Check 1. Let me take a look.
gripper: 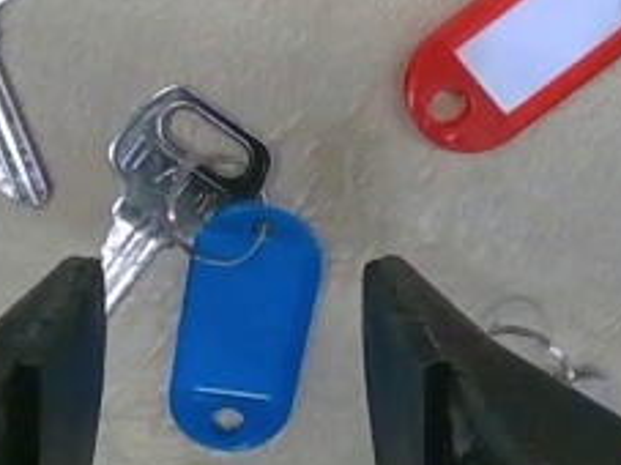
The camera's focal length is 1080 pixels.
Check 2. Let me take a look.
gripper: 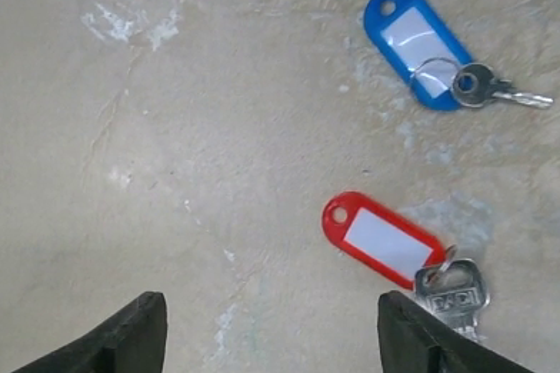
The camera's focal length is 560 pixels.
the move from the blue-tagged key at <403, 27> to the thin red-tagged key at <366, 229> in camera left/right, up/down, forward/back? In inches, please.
0.4 left; 2.7 down; 0.7 forward
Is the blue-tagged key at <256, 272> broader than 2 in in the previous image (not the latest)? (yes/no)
no
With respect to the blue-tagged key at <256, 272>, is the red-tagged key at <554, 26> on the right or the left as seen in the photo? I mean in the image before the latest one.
right
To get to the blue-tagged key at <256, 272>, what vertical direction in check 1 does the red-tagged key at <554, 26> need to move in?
down
